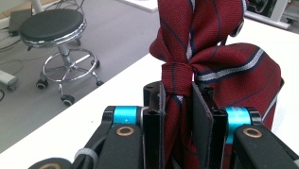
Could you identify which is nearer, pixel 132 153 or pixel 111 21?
pixel 132 153

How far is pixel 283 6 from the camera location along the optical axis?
169.8 cm

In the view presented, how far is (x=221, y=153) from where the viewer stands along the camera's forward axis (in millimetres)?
77

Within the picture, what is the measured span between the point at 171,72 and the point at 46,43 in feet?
3.246

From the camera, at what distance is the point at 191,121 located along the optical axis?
9.8cm

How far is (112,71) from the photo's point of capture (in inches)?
55.03

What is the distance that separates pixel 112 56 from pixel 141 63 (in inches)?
44.04

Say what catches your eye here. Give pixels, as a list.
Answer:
- striped bow tie (179,94)

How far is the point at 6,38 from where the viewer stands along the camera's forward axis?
1742 mm

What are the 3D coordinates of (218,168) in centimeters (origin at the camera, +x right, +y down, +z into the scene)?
(2.7, 3.3, 7.9)

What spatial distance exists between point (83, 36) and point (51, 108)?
0.789m

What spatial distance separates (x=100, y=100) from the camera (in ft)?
1.198

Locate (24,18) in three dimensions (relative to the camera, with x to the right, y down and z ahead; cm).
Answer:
(-111.2, -59.2, 188.5)

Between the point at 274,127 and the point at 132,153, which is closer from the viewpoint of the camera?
the point at 132,153

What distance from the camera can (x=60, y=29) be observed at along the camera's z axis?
97.2 centimetres

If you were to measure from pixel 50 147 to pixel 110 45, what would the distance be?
139.2cm

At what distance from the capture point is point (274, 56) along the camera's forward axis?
412mm

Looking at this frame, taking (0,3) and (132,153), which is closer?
(132,153)
